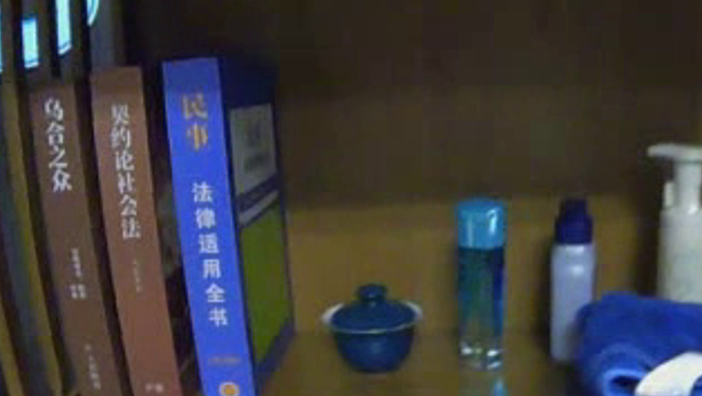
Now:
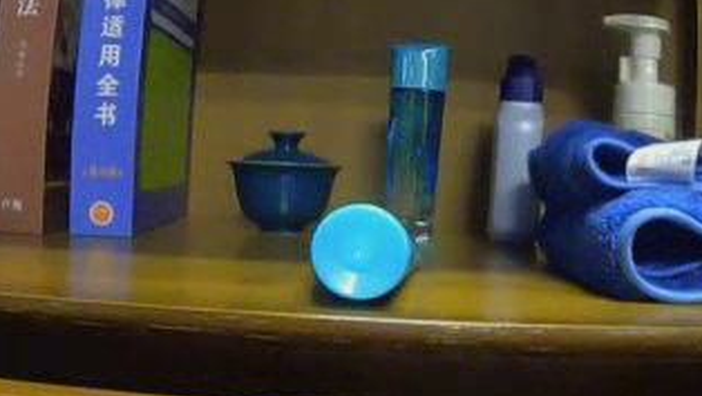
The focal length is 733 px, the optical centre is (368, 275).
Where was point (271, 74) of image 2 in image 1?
[352, 208]
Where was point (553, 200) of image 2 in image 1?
[584, 393]
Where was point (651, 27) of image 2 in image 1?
[693, 158]
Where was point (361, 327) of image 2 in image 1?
out of view
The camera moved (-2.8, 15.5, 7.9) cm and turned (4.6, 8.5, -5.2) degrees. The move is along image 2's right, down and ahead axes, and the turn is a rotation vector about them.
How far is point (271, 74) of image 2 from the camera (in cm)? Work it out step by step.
Match in image 1: (352, 208)
Lens distortion: too large to triangulate
Depth by eye: about 54.0 cm
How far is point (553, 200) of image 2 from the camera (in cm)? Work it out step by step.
Match in image 1: (584, 393)
Lens distortion: too large to triangulate
Depth by eye: about 33.1 cm
